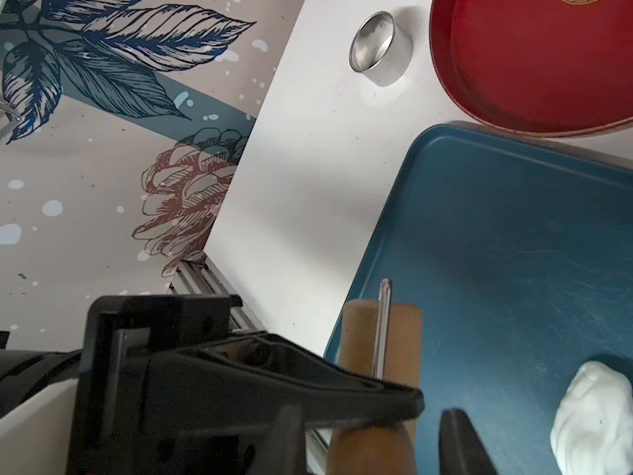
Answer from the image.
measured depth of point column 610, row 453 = 8.1 in.
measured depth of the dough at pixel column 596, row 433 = 8.4 in.
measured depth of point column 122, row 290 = 30.3 in.
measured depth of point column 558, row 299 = 10.2 in.
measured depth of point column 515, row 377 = 10.8 in.
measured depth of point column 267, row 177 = 24.4 in.
